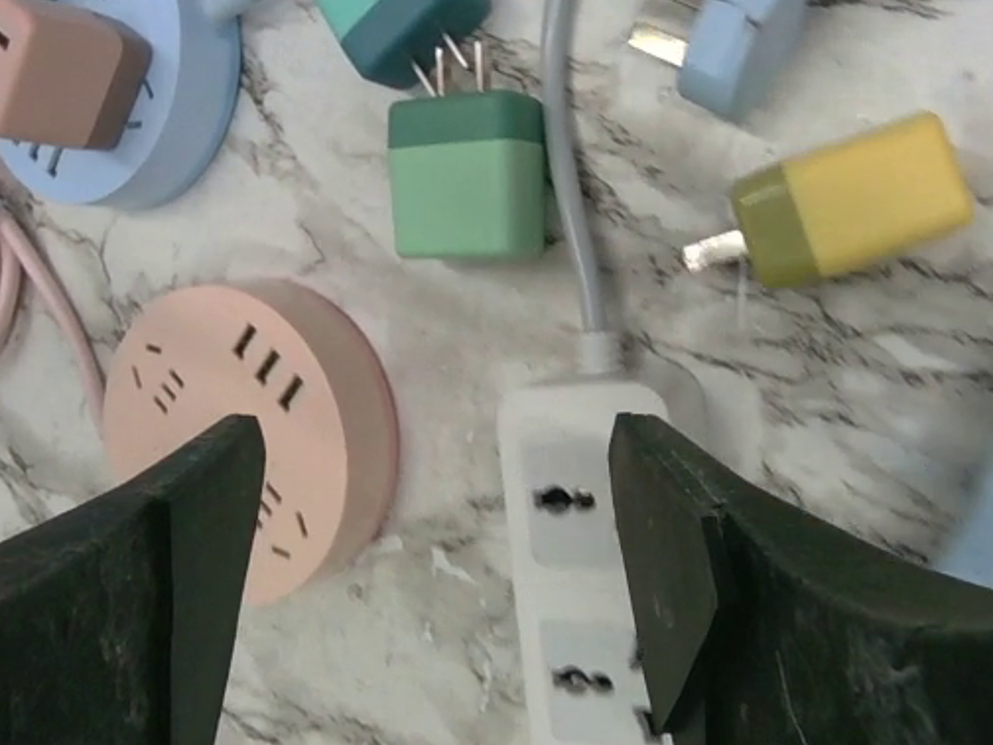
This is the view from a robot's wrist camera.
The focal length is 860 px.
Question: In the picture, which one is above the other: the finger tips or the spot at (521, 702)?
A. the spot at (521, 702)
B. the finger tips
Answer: B.

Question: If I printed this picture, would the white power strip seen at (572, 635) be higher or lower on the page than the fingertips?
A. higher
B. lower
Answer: B.

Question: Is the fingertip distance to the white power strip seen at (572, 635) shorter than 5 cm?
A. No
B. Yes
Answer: A.

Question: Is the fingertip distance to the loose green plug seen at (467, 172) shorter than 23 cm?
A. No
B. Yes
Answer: B.

